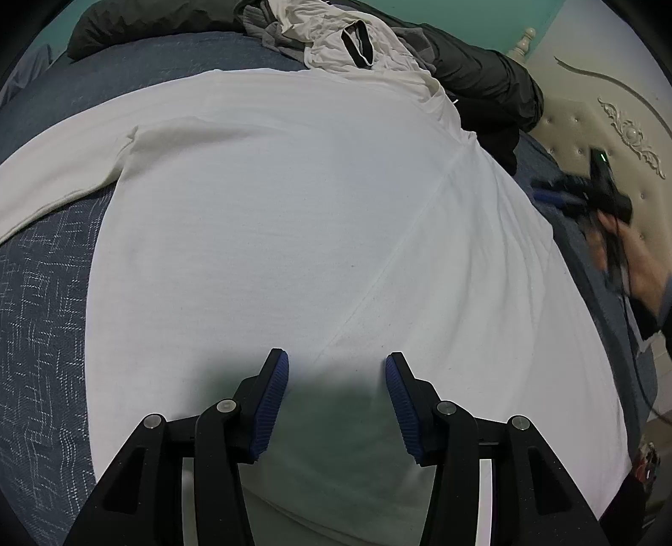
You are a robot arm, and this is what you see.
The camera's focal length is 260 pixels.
Operator: How far is the white long-sleeved shirt at (272, 210) from me, looking through this camera, in centimetres?
Robot: 14.5 centimeters
Operator: Pick the nearer of pixel (244, 343) and pixel (536, 323).
Robot: pixel (244, 343)
Operator: Is it pixel (379, 217) or pixel (130, 400) that's farther from the camera?
Robot: pixel (379, 217)
Operator: Distance of pixel (180, 236) from the lens, in centimetres?
Robot: 11.8 centimeters
Operator: Which of these two is further from the camera: pixel (395, 71), pixel (343, 364)?
Robot: pixel (395, 71)
